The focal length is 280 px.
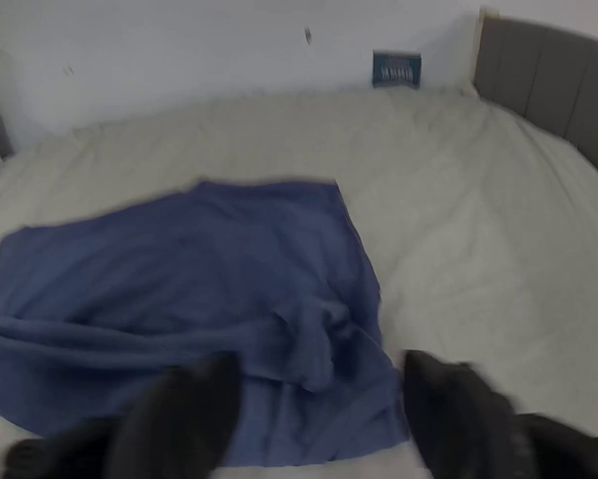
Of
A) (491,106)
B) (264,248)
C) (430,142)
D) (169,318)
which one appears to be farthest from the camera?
(491,106)

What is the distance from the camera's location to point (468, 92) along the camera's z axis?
2.407ft

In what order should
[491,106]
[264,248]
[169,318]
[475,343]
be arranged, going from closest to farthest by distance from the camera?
[475,343], [169,318], [264,248], [491,106]

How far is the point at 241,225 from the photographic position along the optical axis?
31.3cm

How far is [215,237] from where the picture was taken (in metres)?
0.310

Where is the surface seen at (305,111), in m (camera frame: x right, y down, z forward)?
(0.012, -0.303, 0.620)

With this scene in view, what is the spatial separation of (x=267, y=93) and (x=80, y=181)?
588 millimetres

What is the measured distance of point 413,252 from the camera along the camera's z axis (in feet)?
0.911

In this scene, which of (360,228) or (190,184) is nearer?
(360,228)

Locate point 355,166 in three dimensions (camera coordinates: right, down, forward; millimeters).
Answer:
(84, -111, 406)

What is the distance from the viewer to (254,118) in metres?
0.611

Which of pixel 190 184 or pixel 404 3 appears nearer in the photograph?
pixel 190 184

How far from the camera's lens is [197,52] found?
783mm

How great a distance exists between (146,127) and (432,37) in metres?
0.976

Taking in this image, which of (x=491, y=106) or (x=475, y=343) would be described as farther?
(x=491, y=106)

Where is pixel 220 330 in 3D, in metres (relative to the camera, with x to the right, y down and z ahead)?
(-0.070, 0.079, 0.231)

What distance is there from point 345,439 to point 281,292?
0.138 meters

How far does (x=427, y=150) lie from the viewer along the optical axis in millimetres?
428

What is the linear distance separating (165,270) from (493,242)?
0.373m

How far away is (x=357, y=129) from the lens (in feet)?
1.681

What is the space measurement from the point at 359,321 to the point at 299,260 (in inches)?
3.42

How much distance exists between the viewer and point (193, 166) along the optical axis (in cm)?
45.5

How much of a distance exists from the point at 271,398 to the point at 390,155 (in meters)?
0.388
